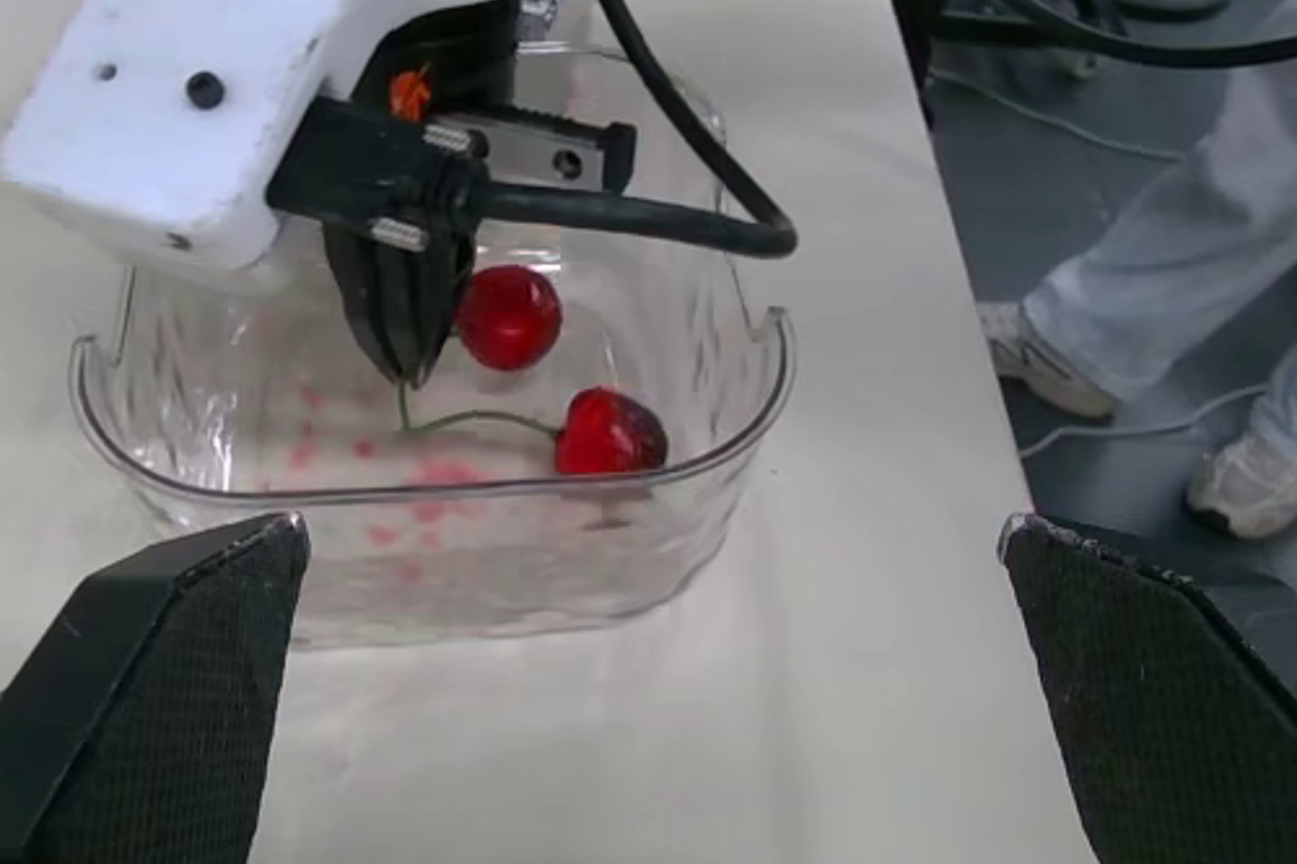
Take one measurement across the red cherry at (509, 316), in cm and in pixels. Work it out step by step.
Physical size ≈ 3.0 cm
Edge pixels: (509, 265), (509, 369)
Apparent size = 369 - 265 = 104 px
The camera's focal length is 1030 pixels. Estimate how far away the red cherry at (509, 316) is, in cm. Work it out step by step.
Depth = focal length · physical size / apparent size = 1030 · 3.0 / 104 = 29.7 cm
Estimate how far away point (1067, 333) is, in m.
1.280
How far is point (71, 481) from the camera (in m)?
0.271
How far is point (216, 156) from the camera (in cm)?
15.4
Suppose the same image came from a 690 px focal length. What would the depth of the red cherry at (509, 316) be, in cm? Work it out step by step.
Depth = focal length · physical size / apparent size = 690 · 3.0 / 104 = 19.9 cm
